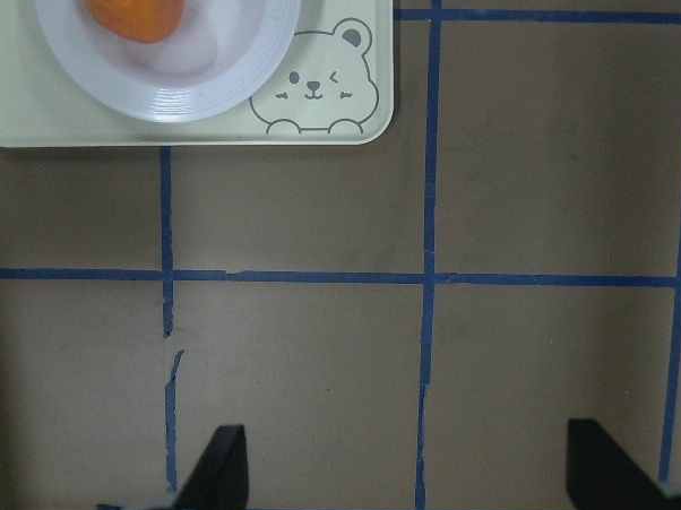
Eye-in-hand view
Give the lateral move that would center the gripper on the round white plate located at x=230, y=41. Give it in cm. Format: JSON Positive means right. -> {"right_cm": -13.3}
What move in the gripper's own frame would carry the fingertips to the orange? Give it in cm. Format: JSON Use signs: + is right and down and forward. -> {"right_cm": -18.9, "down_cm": -21.5, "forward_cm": 27.6}
By how much should the gripper move forward to bring its tips level with the round white plate? Give it in cm. Format: JSON -> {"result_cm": 33.4}
